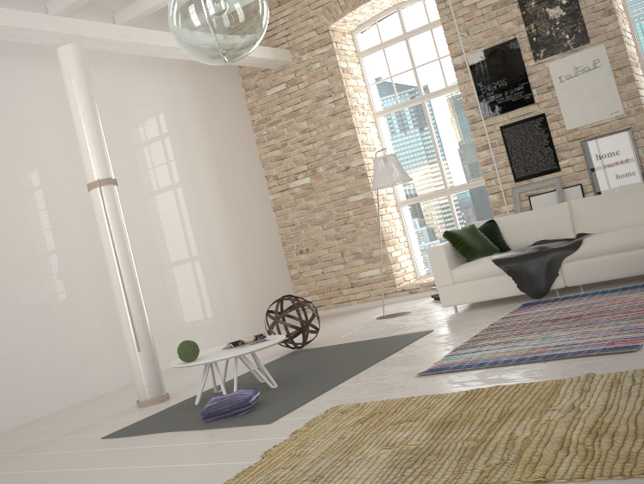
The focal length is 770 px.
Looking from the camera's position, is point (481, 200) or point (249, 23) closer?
point (249, 23)

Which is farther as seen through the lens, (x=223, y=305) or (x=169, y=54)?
(x=223, y=305)

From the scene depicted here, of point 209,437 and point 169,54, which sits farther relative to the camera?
point 169,54

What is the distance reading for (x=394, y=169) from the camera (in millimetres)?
8144

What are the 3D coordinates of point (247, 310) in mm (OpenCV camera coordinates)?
(-974, 895, 10038)

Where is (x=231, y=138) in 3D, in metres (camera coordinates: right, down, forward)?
(-1.24, -1.43, 10.58)

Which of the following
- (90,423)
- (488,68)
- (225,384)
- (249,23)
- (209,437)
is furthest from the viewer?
(488,68)

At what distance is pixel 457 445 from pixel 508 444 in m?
0.21

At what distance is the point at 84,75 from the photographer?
6263 mm

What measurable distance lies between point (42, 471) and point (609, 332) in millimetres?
3583

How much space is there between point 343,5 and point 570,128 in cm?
325

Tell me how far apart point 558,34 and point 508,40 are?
0.54 metres

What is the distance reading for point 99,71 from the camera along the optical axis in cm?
861

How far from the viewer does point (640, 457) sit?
2776 millimetres

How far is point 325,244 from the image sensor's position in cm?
1072

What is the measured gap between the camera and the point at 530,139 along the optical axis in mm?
9246

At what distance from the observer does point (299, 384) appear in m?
5.62

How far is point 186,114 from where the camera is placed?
9.84 m

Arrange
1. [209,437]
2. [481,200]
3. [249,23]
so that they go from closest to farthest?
1. [249,23]
2. [209,437]
3. [481,200]

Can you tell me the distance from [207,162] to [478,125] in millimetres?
3374

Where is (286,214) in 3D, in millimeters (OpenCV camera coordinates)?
(-513, -386, 10989)

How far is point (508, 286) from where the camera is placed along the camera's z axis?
742cm

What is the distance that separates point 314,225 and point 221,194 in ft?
4.72
